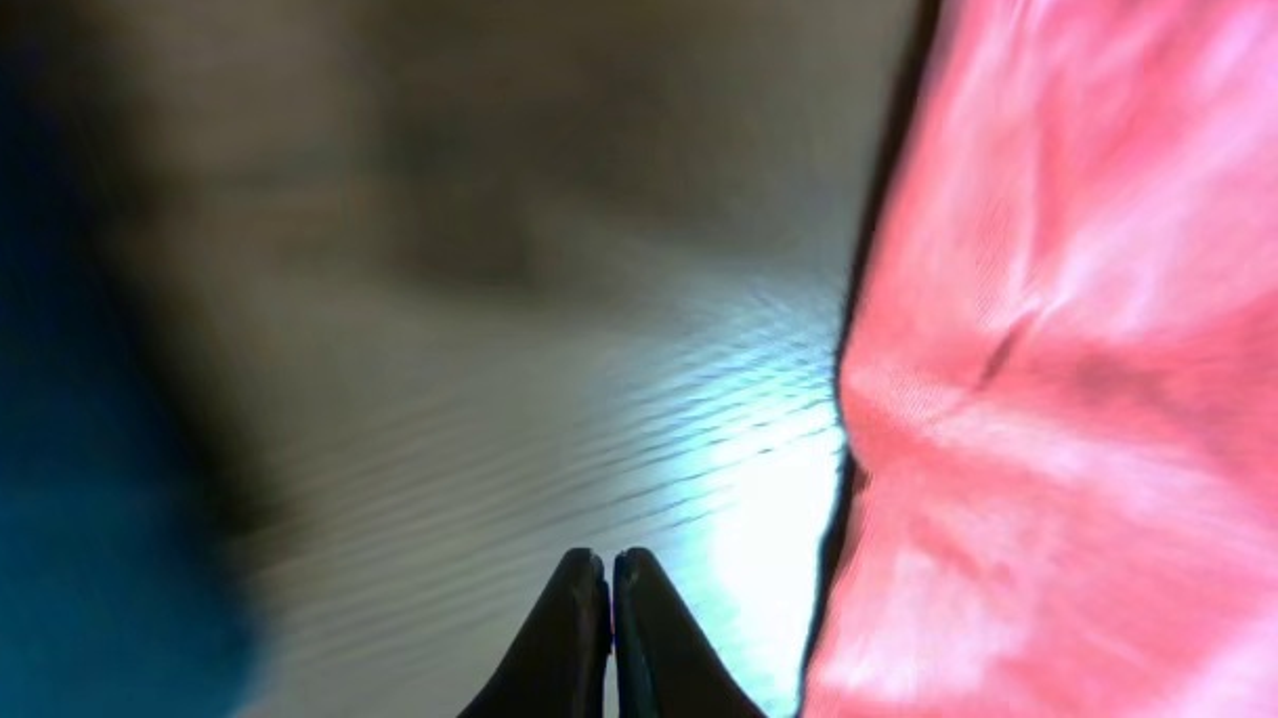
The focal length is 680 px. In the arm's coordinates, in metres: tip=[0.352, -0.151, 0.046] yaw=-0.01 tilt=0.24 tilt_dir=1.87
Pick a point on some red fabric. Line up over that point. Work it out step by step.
Red fabric: pixel (1056, 590)
Where the gripper would land: (626, 434)
Error right in the picture ≈ 0.094 m
Error up in the picture ≈ -0.031 m
Picture right, in the arm's axes = (cos(yaw), sin(yaw)) = (cos(-0.01), sin(-0.01)) = (1.000, -0.010)
Picture up, in the arm's axes = (-sin(yaw), cos(yaw)) = (0.010, 1.000)
Move = error right · picture right + error up · picture up = 0.094 · (1.000, -0.010) + (-0.031) · (0.010, 1.000) = (0.094, -0.032) m
Target = tip + move = (0.352, -0.151) + (0.094, -0.032) = (0.446, -0.183) m
Distance to move = √(0.094² + (-0.032)²) = 0.099 m
Lined up to begin with (within 0.02 m)? 0.099 ≥ 0.02, so no
